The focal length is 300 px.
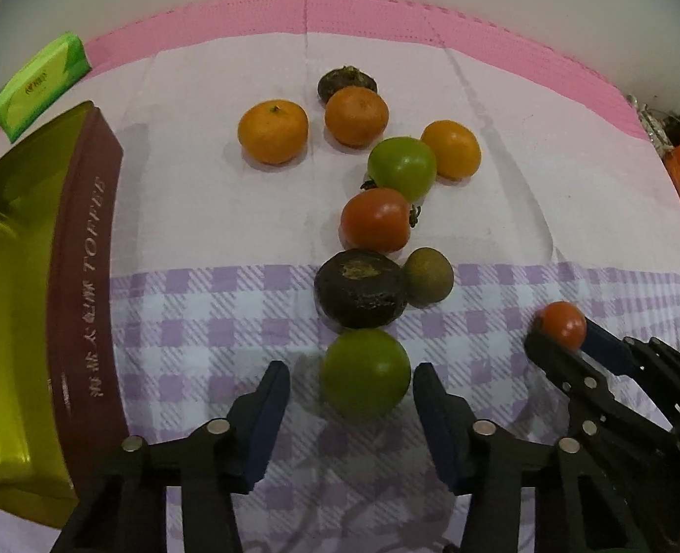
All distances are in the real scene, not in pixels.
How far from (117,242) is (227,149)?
0.087m

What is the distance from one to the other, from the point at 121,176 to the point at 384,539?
262 mm

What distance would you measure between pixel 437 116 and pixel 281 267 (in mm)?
161

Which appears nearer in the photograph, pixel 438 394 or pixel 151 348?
pixel 438 394

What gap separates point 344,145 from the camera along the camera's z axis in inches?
6.90

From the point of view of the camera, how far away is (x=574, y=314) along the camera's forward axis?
4.98 inches

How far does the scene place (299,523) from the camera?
0.105 metres

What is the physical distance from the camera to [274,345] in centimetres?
13.2

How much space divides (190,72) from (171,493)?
0.976ft

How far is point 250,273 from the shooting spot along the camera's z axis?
0.141m

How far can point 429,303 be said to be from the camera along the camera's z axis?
13.9 cm

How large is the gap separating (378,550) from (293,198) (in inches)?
7.49

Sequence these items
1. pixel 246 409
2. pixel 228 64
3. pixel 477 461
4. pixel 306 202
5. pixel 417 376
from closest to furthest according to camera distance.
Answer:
pixel 477 461, pixel 246 409, pixel 417 376, pixel 306 202, pixel 228 64

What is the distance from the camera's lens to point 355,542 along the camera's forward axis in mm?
104

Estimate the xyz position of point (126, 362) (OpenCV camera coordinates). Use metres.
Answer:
(-0.108, 0.042, 0.121)

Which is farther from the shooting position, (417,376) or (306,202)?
(306,202)

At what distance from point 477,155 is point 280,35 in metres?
0.222

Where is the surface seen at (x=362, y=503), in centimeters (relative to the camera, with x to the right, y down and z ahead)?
(1.0, 10.5, 11.1)

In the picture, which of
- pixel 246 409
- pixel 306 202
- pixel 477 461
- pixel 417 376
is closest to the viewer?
pixel 477 461

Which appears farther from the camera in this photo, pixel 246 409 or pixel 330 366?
pixel 330 366

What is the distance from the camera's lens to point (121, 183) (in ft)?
0.503

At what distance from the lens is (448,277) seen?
0.133 meters

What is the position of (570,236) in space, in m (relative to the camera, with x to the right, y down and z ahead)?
(0.168, -0.031, 0.175)
